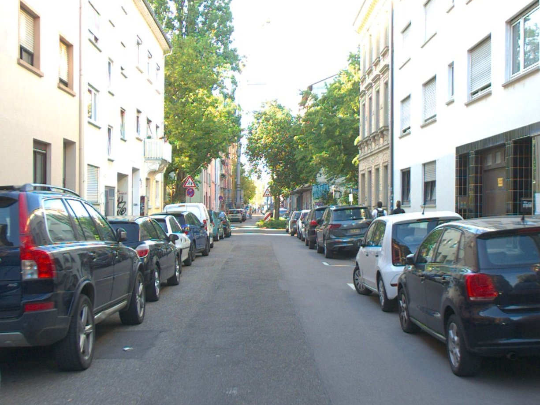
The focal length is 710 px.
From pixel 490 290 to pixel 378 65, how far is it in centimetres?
2981

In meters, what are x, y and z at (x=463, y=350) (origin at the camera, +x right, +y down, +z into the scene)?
(1.89, 1.38, 6.94)

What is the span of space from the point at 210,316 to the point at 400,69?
855 inches

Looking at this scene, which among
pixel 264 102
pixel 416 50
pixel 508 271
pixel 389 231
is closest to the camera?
pixel 508 271

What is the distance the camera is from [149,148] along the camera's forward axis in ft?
124

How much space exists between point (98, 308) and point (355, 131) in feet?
137

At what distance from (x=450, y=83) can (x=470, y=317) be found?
648 inches

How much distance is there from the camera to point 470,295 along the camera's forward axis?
22.2 feet

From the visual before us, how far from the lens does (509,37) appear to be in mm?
16991

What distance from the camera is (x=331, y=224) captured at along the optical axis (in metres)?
23.2

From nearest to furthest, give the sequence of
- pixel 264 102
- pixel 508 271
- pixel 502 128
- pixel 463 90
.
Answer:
pixel 508 271
pixel 502 128
pixel 463 90
pixel 264 102

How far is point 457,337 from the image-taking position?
7104mm

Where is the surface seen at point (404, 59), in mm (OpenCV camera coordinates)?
(5570, -5635, 29396)

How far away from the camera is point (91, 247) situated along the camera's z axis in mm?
7381

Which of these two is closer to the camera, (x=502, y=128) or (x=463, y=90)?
(x=502, y=128)

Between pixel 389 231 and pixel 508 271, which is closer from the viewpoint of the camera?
pixel 508 271

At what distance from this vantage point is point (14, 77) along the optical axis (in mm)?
17509

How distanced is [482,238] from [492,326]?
0.79 meters

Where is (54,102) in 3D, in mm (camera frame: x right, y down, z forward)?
(-6319, -2788, 20943)

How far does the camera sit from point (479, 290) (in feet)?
21.6

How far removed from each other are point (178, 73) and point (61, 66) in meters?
27.0

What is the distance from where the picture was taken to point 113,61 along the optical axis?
2968cm

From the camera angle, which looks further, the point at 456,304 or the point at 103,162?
the point at 103,162
